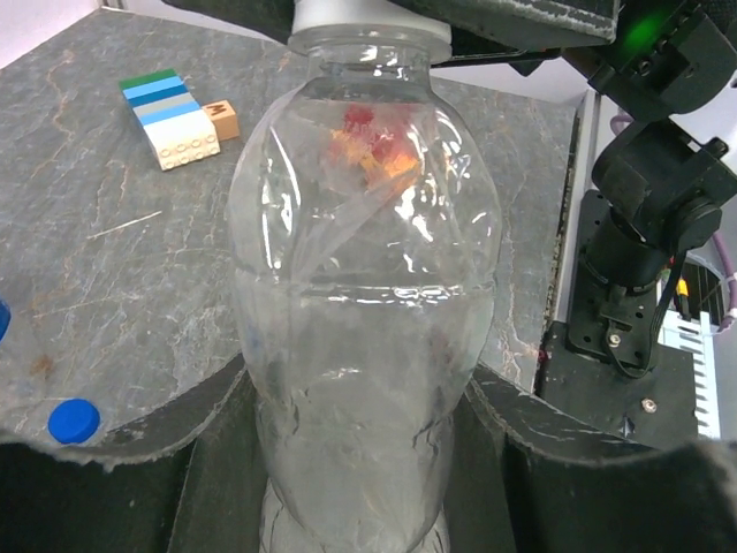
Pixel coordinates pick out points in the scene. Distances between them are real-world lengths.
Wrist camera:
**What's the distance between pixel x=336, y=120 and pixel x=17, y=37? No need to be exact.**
Approximately 788 millimeters.

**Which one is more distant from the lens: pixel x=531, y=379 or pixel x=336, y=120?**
Pixel x=531, y=379.

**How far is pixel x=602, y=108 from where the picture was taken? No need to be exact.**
Approximately 618 millimeters.

